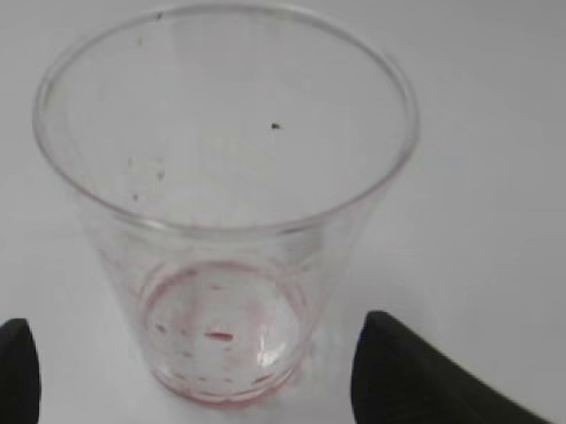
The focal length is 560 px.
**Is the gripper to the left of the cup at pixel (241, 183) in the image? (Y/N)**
Y

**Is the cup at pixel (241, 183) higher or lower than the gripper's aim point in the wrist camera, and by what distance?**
up by 0.8 centimetres

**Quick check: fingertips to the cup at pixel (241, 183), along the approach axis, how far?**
10.0 centimetres

